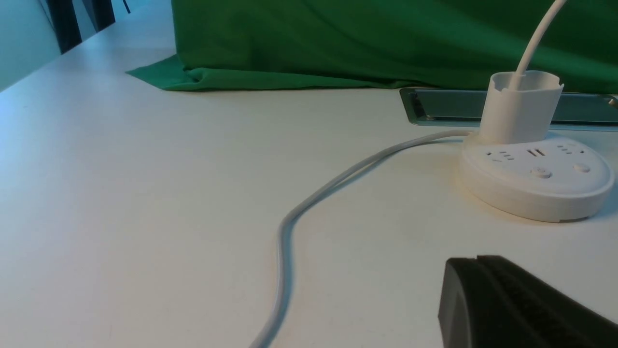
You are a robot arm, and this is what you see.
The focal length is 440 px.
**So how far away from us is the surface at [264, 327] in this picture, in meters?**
Around 0.288 meters.

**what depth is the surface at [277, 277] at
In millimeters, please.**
Roughly 324 millimeters.

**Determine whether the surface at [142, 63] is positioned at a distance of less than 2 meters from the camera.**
yes

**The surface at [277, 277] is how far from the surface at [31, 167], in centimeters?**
roughly 30.2 centimeters

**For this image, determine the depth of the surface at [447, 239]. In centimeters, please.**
36.1 centimeters or so.

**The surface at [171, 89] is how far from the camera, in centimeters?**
That's 61.2 centimeters.

